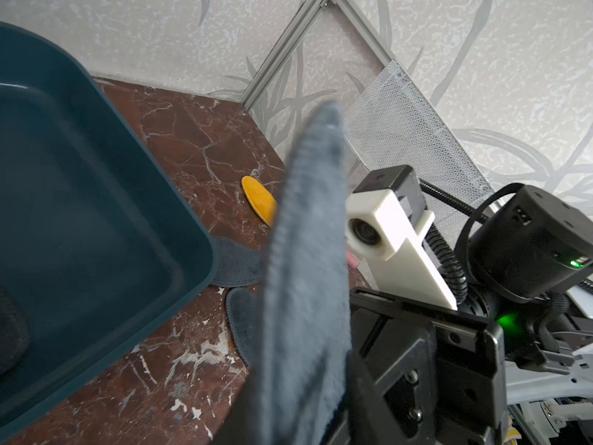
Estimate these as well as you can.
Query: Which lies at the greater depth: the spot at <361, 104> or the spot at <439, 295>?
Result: I think the spot at <361, 104>.
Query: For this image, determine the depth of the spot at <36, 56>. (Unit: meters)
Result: I'd estimate 0.318 m.
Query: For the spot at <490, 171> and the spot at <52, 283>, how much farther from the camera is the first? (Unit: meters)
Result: That's about 0.303 m.
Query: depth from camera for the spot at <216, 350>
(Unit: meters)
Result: Around 0.333 m.
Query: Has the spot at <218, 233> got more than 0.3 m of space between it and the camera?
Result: Yes
